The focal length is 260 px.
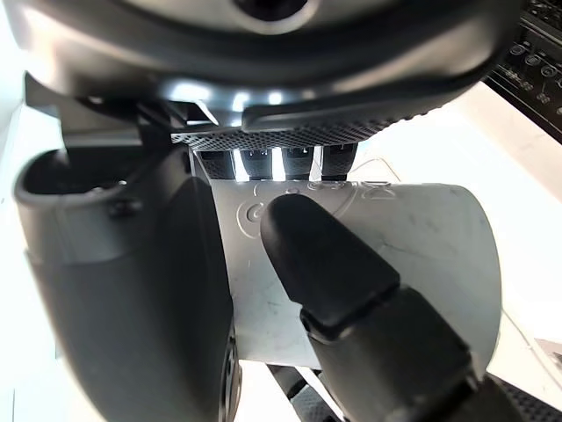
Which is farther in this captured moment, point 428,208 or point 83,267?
point 428,208

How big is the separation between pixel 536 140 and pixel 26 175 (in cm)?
38.3

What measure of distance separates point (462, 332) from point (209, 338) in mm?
68

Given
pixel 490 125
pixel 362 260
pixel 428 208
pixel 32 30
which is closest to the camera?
pixel 32 30

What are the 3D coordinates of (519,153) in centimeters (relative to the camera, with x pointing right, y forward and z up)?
(27.3, 30.9, 7.1)

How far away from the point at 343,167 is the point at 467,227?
0.190 ft

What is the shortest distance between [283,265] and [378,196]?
0.040 m

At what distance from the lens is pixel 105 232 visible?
1.66 inches

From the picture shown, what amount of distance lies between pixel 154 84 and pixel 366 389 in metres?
0.068

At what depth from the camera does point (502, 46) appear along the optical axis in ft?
0.159

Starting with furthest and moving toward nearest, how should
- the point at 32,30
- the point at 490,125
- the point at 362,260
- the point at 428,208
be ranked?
1. the point at 490,125
2. the point at 428,208
3. the point at 362,260
4. the point at 32,30

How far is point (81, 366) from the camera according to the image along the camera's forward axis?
0.050 metres

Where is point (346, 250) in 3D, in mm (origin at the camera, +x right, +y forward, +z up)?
(14, 61, -8)

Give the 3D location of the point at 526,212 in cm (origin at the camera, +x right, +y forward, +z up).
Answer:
(33.1, 36.4, 0.2)

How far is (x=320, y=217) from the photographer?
7.0cm

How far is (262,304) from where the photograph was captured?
0.275ft

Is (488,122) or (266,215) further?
(488,122)

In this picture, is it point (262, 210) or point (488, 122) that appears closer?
point (262, 210)

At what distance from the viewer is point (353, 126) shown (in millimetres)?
64

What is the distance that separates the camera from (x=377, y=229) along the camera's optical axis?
0.080 metres

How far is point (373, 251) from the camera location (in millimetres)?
62

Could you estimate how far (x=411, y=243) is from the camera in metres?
0.078

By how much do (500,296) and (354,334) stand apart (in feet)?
0.170
